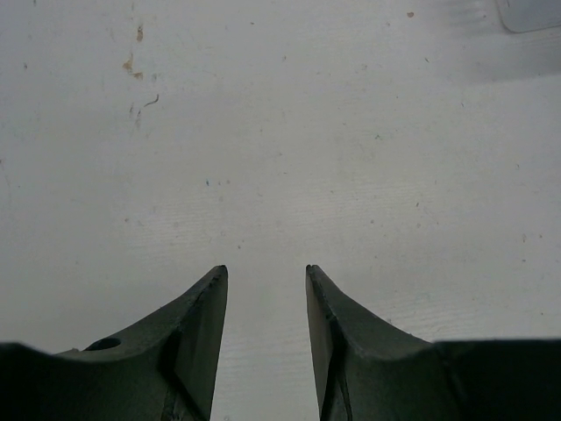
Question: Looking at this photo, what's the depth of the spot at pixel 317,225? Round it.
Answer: Somewhere near 12 inches.

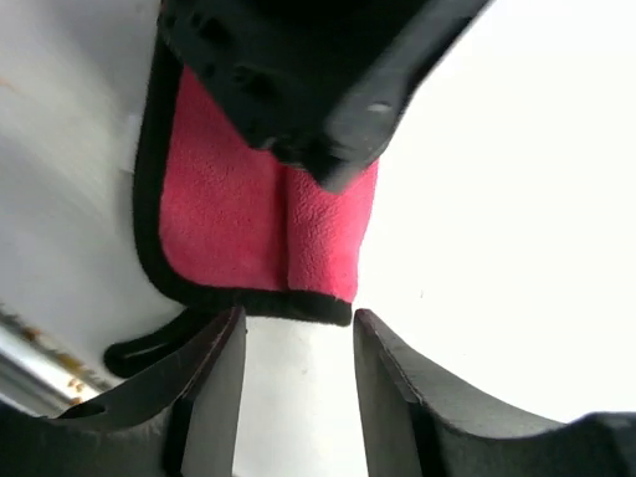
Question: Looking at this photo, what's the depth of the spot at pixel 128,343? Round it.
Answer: Somewhere near 7 inches.

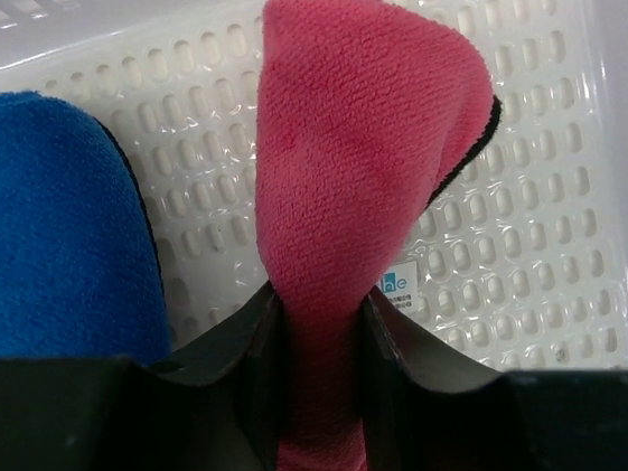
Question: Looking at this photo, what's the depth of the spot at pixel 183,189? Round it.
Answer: Somewhere near 6 inches.

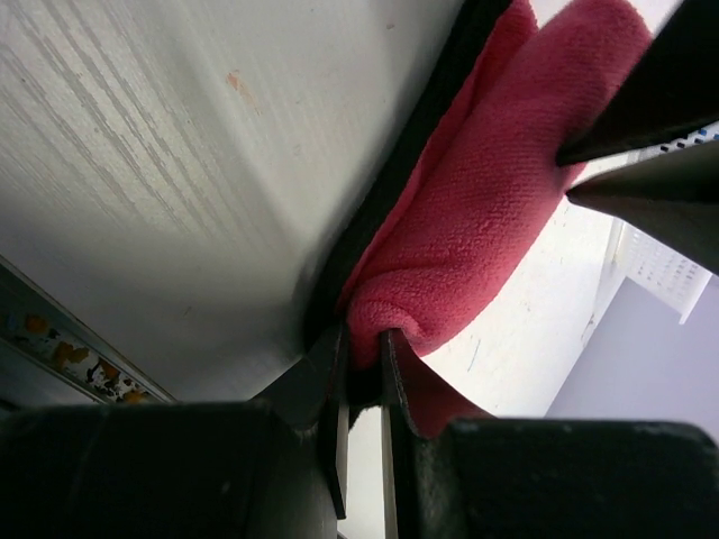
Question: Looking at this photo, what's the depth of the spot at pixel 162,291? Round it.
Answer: Somewhere near 4 inches.

